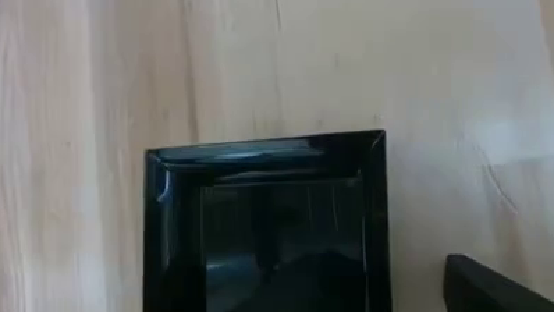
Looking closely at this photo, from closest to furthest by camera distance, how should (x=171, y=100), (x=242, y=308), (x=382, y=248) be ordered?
(x=242, y=308), (x=382, y=248), (x=171, y=100)

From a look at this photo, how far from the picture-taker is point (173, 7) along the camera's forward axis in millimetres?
145

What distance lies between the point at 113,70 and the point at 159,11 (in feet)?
0.075

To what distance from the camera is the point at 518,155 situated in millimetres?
102

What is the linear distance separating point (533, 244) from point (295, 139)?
0.203ft

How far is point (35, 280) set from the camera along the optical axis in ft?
0.485

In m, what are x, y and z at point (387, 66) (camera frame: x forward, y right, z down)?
(0.118, 0.029, -0.024)

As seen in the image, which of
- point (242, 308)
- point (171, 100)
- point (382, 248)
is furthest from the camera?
point (171, 100)

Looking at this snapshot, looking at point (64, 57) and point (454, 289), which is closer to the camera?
point (454, 289)

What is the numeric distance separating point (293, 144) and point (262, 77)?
0.101 ft

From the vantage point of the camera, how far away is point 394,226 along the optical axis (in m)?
0.111

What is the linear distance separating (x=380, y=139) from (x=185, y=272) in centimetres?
5.8

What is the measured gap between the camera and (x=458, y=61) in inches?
4.39

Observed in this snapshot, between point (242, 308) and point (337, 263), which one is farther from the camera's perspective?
point (337, 263)

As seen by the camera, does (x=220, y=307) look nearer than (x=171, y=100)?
Yes

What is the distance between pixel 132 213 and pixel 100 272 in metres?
0.020

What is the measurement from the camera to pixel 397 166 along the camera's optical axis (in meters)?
0.113

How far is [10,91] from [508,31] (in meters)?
0.154

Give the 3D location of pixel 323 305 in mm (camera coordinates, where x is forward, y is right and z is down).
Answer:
(100, 11, 34)

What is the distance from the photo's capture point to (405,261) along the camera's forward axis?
0.108 metres

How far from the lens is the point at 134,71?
0.146 m

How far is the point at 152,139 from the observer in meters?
0.140

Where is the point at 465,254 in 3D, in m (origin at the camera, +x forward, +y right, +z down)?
(0.104, 0.046, 0.024)
